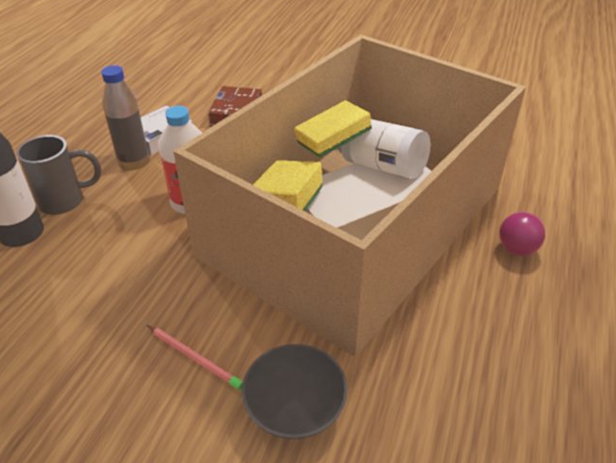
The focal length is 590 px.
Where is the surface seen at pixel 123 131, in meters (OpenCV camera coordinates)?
(-0.274, -0.149, 0.873)

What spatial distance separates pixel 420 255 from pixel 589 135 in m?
0.480

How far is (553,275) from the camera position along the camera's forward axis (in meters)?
0.758

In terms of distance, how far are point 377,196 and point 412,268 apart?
0.133 m

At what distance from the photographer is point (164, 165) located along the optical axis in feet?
2.630

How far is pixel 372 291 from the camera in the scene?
24.44 inches

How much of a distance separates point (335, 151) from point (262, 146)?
7.61 inches

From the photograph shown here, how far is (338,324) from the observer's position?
0.652m

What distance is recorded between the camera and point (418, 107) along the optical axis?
0.885 m

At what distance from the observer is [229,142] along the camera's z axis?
73.0 centimetres

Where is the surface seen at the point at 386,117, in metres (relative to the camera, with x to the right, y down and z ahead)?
(0.125, -0.180, 0.935)

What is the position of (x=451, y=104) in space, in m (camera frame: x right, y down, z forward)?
(0.206, -0.182, 0.846)

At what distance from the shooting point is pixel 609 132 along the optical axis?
994mm

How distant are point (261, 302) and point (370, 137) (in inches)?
10.58

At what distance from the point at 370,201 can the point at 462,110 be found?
0.199 meters

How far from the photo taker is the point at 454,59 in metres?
1.187

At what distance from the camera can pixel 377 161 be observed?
808 mm
